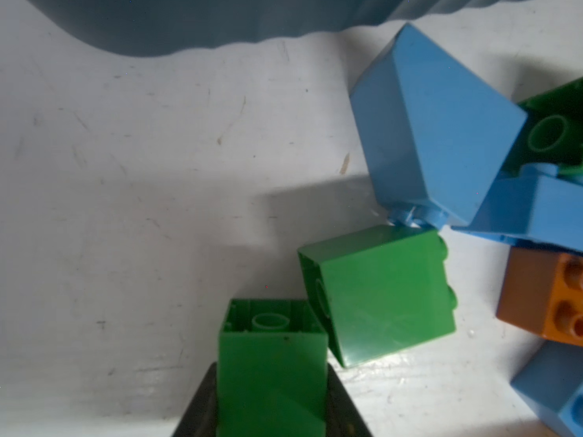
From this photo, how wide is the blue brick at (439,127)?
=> 6 centimeters
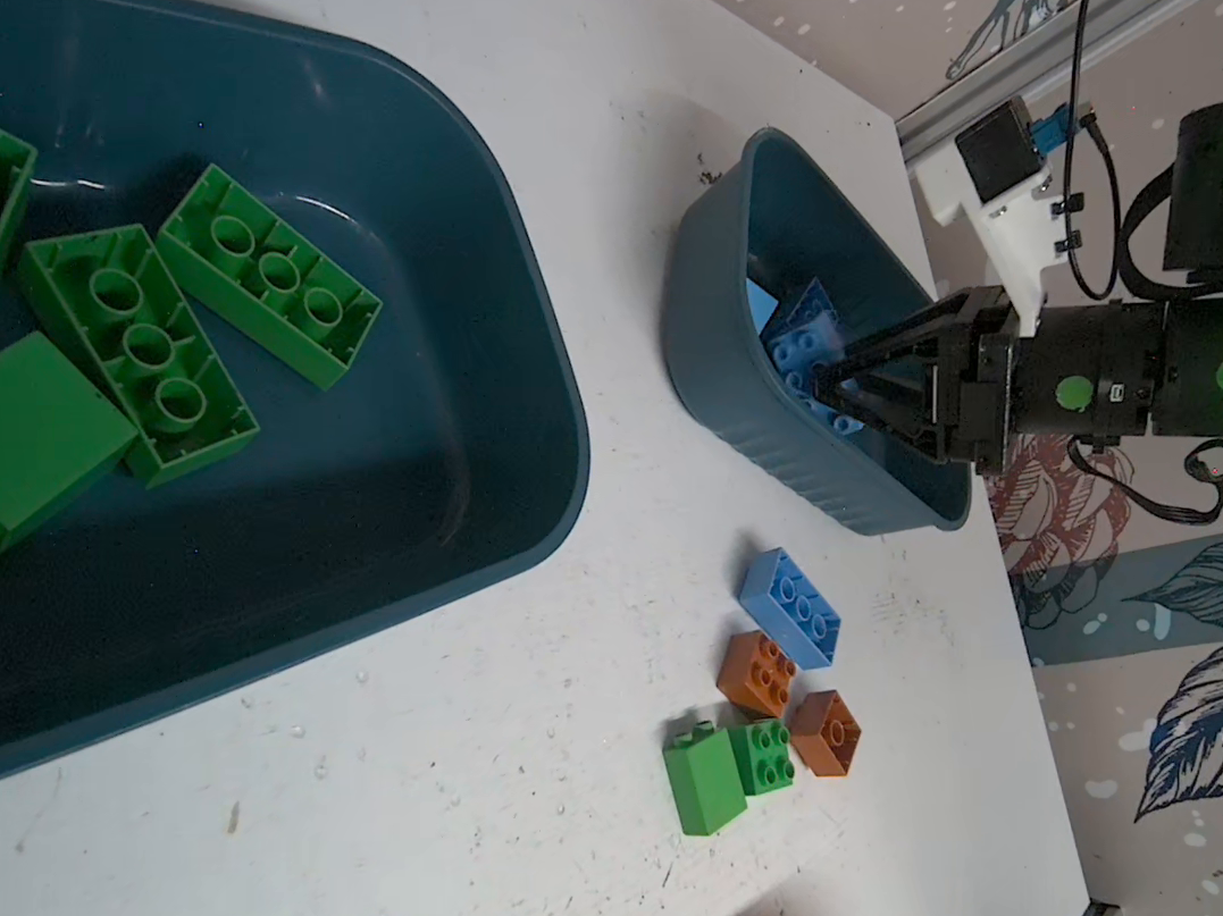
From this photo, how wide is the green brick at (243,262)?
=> 4 centimeters
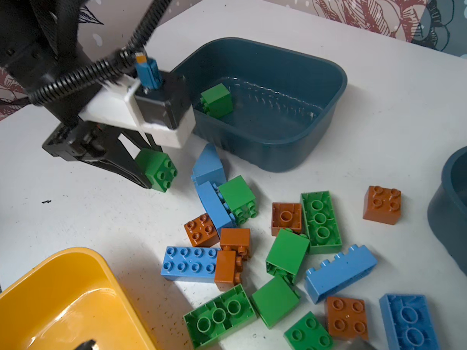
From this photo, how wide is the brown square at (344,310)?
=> 3 centimeters
